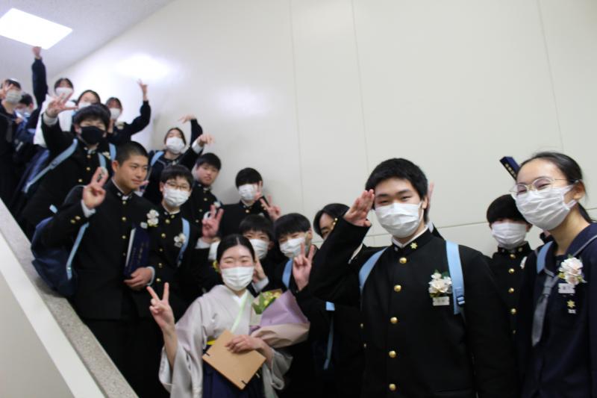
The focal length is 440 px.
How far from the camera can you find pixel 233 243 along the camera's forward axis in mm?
2902

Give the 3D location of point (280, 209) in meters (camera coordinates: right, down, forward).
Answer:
(-0.20, 0.11, 4.83)

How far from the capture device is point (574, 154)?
3.24m

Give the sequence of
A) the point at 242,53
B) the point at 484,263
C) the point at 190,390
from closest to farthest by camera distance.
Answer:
the point at 484,263 < the point at 190,390 < the point at 242,53

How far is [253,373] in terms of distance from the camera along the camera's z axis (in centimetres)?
242

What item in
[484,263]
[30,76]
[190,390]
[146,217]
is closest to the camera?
[484,263]

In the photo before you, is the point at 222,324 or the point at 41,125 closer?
the point at 222,324

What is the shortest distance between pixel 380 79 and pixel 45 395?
3.63 metres

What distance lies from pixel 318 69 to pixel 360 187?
1.44 m

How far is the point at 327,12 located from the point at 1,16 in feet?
16.8

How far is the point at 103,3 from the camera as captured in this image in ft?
21.8

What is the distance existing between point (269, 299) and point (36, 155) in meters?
2.71

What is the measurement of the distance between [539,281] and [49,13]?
7.50m

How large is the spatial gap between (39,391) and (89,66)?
22.9 ft

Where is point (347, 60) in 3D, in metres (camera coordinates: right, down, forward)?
(0.50, -1.43, 4.58)

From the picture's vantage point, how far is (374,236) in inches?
161

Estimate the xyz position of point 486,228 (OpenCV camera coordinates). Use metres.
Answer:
(1.48, 0.23, 3.49)

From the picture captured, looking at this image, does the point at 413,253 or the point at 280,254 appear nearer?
the point at 413,253

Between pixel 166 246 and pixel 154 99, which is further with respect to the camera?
pixel 154 99

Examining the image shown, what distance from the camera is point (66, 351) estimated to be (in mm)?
2426

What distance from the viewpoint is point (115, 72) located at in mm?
7492

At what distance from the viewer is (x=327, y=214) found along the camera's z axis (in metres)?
3.04

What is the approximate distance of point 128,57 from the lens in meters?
7.28
